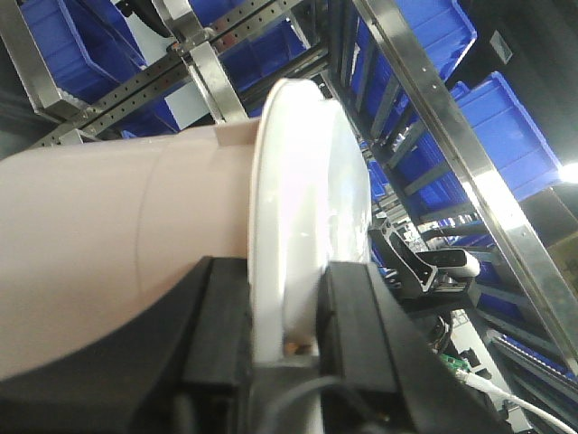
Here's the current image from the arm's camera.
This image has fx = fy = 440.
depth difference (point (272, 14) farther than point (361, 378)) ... 1370mm.
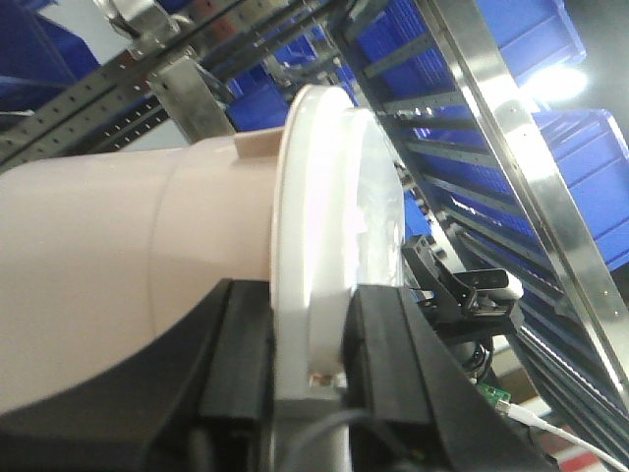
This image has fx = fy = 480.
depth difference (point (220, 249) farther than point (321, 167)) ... 30mm.
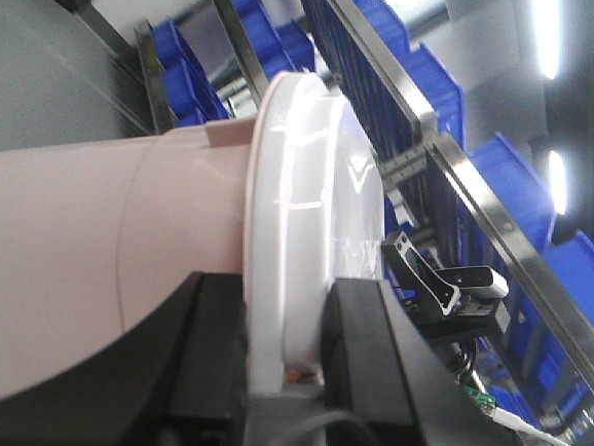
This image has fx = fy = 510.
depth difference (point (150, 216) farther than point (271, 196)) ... 43mm.
